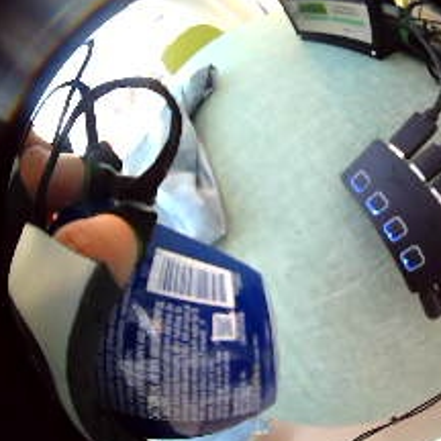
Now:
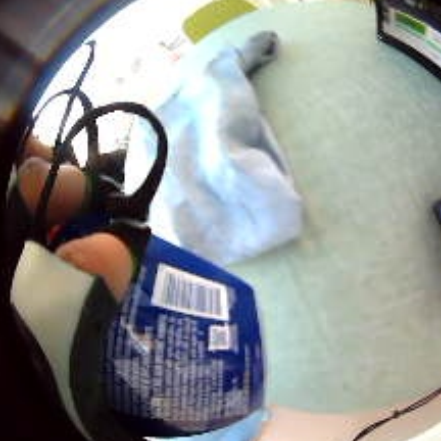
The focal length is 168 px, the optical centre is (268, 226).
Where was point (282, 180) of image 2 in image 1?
[194, 192]
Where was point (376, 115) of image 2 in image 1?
[285, 112]
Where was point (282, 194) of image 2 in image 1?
[192, 204]
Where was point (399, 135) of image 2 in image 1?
[307, 123]
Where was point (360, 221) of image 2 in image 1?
[272, 214]
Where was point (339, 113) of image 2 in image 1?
[254, 123]
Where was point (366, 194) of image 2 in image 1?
[275, 188]
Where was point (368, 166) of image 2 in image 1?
[275, 162]
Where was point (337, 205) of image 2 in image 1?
[252, 204]
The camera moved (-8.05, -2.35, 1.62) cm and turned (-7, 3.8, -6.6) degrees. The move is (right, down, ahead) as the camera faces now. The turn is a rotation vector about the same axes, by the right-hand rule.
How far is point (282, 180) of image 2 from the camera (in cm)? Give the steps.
In image 1: (194, 192)
Lens distortion: too large to triangulate
Estimated depth ≈ 11.1 cm
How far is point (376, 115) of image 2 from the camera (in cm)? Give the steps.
In image 1: (285, 112)
Lens distortion: too large to triangulate
Estimated depth ≈ 11.4 cm
